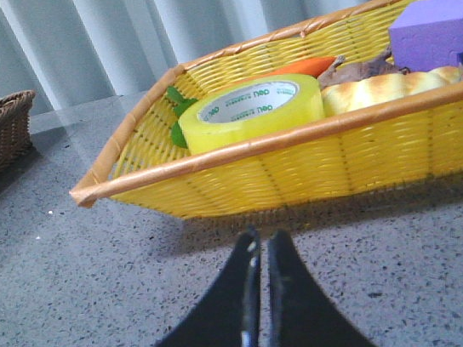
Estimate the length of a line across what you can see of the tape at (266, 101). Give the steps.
Real span ≈ 10.5 cm
Edges: (181, 128), (319, 90)
Apparent span = √((319 - 181)² + (128 - 90)²) = 143 px
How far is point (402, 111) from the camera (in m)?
0.20
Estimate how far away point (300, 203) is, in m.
0.27
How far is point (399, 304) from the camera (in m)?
0.19
